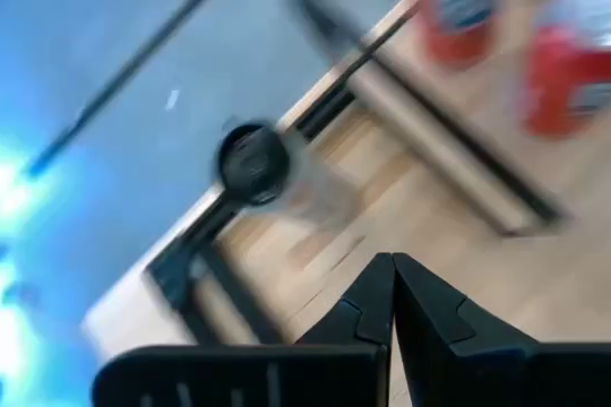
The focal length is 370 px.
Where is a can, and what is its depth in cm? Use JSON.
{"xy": [456, 20], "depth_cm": 25.2}
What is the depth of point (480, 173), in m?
0.29
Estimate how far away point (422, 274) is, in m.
0.09
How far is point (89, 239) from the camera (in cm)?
148.9
